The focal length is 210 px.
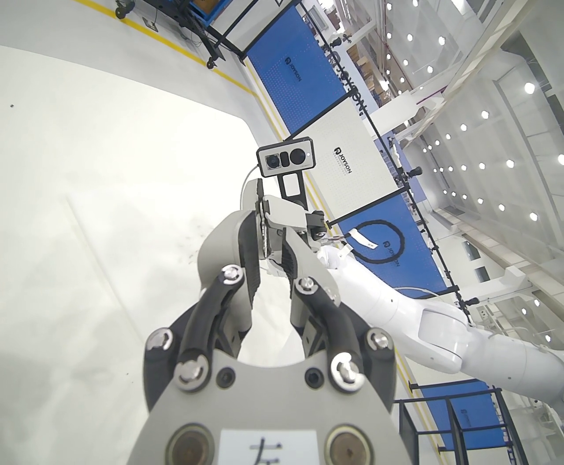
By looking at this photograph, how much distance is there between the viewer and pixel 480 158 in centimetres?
489.3

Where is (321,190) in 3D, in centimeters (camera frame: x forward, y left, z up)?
(306.6, -69.1, 60.3)

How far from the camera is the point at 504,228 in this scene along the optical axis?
5159 millimetres

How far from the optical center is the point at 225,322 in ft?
0.259

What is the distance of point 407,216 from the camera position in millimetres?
2593

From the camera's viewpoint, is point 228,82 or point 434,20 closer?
point 228,82

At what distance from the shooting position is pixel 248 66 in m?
3.094

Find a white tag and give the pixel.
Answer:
(362,238)

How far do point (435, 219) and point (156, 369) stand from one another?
7515mm

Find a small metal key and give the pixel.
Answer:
(331, 239)

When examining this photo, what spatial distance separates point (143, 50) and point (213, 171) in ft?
5.737

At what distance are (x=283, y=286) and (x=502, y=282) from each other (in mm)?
6971

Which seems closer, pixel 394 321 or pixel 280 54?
pixel 394 321

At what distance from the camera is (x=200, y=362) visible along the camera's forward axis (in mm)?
61

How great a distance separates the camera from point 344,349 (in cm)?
6.3

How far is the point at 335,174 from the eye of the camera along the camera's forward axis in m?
2.908

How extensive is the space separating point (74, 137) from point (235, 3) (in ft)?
10.651

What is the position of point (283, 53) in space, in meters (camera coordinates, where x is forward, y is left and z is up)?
(2.826, -0.126, 2.486)

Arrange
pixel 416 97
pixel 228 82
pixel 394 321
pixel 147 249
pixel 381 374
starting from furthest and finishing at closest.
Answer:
1. pixel 416 97
2. pixel 228 82
3. pixel 394 321
4. pixel 147 249
5. pixel 381 374
